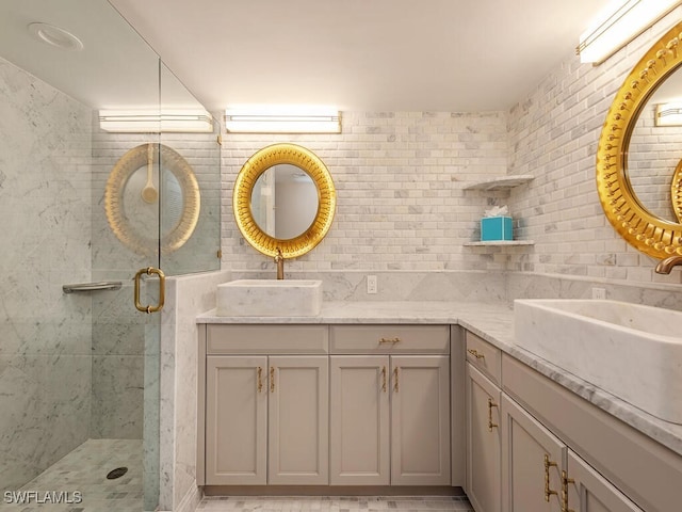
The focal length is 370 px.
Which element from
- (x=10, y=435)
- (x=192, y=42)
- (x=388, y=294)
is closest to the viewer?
(x=10, y=435)

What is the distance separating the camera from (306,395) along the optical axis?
2021mm

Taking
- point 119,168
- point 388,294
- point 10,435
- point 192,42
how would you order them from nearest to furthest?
point 10,435 → point 119,168 → point 192,42 → point 388,294

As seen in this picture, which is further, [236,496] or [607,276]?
[236,496]

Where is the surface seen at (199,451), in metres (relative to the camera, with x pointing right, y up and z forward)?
(-0.75, -1.04, 2.00)

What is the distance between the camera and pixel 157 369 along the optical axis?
1.78 metres

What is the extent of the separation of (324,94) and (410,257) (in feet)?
4.11

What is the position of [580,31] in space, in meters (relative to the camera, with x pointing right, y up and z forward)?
(1.14, 1.07, 1.78)

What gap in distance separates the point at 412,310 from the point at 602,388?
1.32m

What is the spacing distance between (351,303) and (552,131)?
1.60 meters

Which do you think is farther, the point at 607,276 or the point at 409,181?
the point at 409,181

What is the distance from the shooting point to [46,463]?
1.34 metres

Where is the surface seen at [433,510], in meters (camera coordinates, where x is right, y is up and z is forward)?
(0.48, -1.32, 1.94)

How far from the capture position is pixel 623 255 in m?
1.60

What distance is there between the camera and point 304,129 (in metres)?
2.65

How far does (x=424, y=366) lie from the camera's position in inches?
79.3

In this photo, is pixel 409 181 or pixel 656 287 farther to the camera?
pixel 409 181

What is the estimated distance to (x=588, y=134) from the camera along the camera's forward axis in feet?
5.95

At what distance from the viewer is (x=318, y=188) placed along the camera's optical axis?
2.67 metres

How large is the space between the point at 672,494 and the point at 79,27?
2.23 meters

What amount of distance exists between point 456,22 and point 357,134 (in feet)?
3.60

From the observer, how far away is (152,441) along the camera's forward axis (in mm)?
1769

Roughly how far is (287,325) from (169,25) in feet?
5.13
